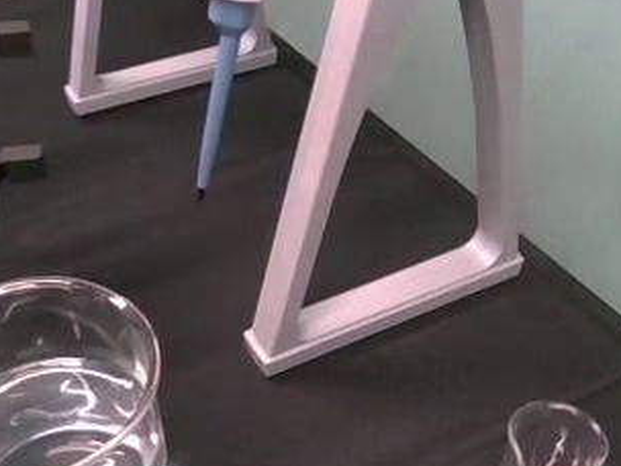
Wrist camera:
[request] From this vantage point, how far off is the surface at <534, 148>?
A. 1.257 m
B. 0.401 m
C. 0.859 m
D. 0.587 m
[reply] C.
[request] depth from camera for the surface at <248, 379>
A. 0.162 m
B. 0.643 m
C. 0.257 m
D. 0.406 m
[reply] D.
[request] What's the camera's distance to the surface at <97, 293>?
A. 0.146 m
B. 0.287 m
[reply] B.
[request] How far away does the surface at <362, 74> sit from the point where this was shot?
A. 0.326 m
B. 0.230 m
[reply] A.
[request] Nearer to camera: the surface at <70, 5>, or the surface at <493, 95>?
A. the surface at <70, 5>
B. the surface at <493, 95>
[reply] B.
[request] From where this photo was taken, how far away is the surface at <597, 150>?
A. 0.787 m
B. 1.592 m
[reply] A.
